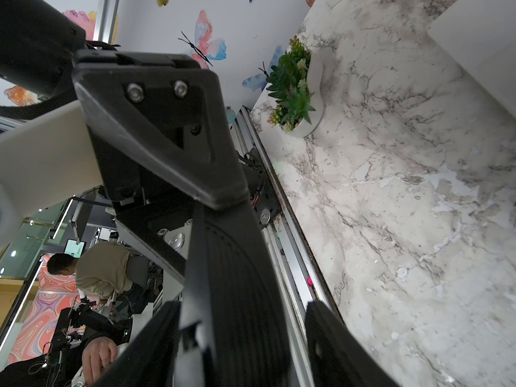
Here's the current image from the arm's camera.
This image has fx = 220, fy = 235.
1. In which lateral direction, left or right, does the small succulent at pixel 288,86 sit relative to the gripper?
right
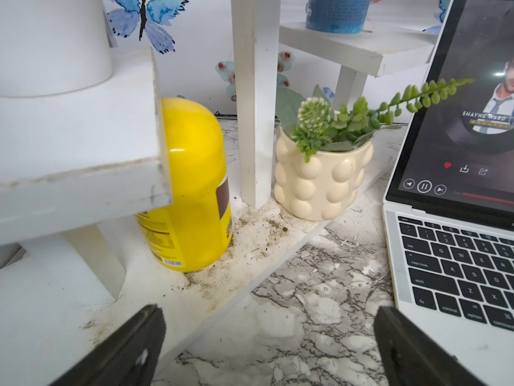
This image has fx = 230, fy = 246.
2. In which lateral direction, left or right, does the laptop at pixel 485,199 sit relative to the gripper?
right
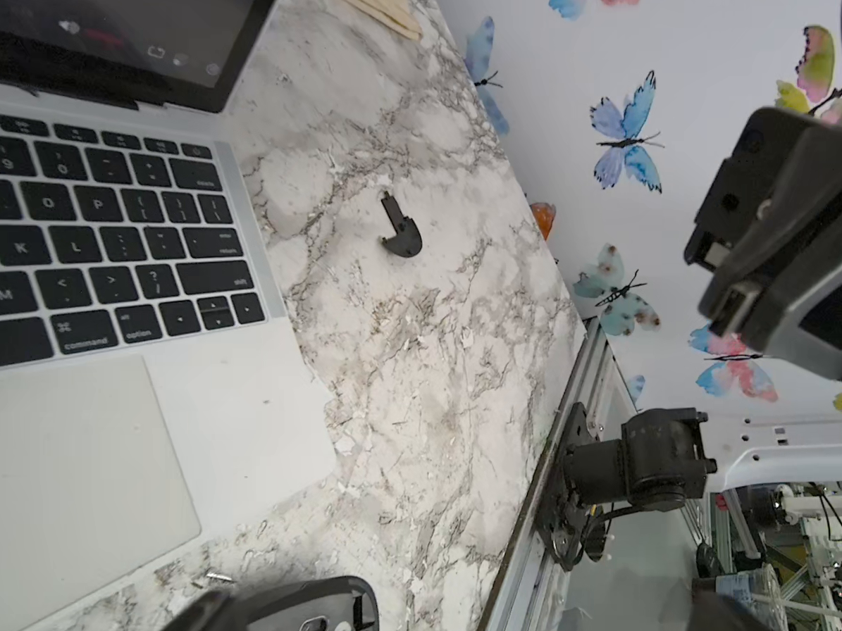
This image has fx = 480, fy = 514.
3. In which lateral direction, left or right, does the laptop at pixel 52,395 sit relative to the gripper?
left
